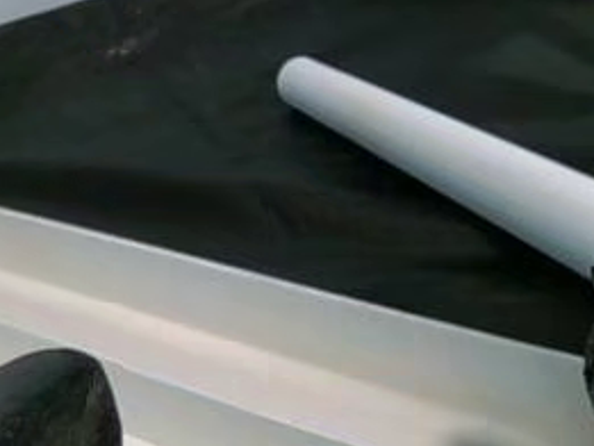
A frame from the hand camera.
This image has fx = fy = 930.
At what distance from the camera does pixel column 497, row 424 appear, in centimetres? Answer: 24.6
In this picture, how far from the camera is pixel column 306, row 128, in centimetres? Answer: 42.7
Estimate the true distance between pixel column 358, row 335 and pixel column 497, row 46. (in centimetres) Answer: 25.4
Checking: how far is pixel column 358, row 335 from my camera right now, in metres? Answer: 0.258
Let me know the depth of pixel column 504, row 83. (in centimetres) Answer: 43.5
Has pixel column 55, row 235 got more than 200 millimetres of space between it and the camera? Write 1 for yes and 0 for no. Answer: 1
